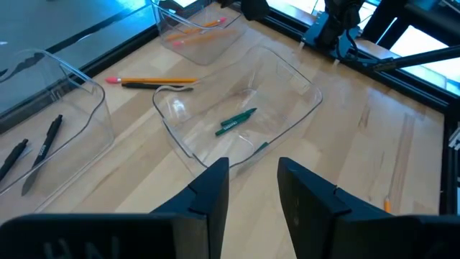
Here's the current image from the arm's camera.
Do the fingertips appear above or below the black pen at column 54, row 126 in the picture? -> In the picture, the fingertips are below the black pen at column 54, row 126.
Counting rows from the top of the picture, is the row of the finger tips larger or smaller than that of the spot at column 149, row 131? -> The row number is larger for the finger tips.
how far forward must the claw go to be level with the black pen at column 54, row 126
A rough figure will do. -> About 29 centimetres.
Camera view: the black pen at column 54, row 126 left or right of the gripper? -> Left, no doubt.
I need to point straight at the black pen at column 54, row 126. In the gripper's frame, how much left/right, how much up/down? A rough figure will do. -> Go 32 centimetres left and 7 centimetres down.
